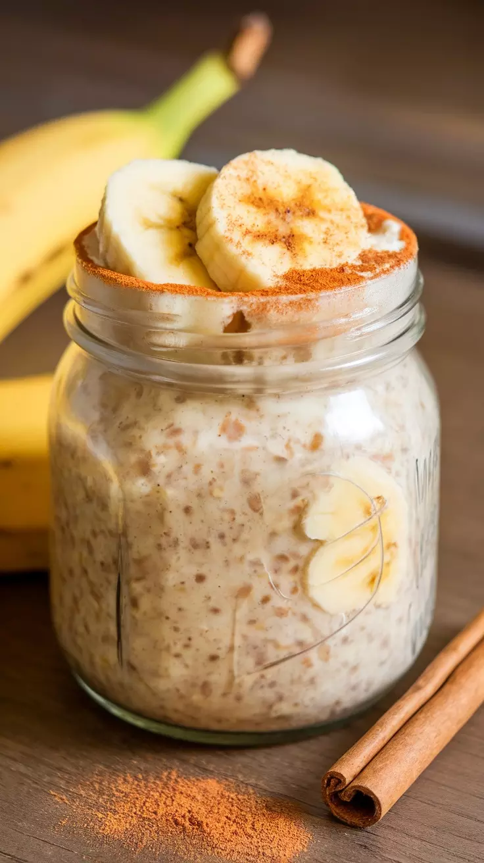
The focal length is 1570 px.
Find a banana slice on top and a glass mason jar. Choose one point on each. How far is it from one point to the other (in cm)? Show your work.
Banana slice on top: pixel (276, 219), depth ≈ 32.0 cm
Glass mason jar: pixel (243, 500), depth ≈ 30.7 cm
Gap across the image ≈ 5.7 cm
Depth gap = 32.0 - 30.7 = 1.3 cm
Distance = √(gap across the image² + depth gap²) = √(5.7² + 1.3²) = 5.8 cm
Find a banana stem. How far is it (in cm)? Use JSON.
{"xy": [209, 83], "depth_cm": 45.8}
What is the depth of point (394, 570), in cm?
32.7
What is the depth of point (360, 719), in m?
0.344
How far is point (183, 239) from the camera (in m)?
0.321
